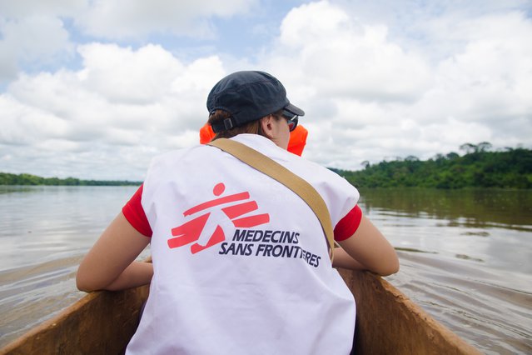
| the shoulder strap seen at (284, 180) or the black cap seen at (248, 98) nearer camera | shoulder strap |
